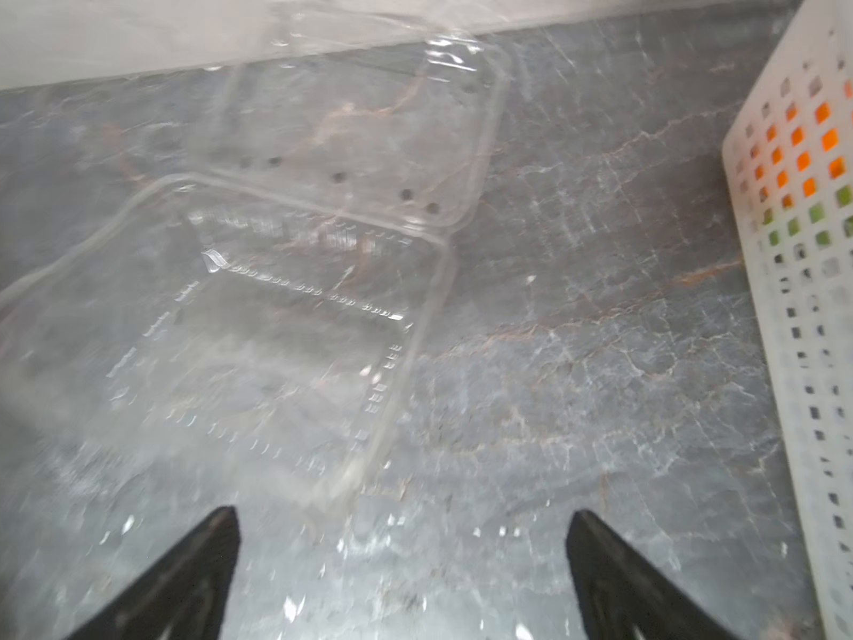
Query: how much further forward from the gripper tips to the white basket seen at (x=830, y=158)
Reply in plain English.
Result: I'd say 94 mm.
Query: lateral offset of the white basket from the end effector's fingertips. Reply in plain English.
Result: About 168 mm to the right.
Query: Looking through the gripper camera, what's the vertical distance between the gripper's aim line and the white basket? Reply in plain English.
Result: You need 78 mm up.
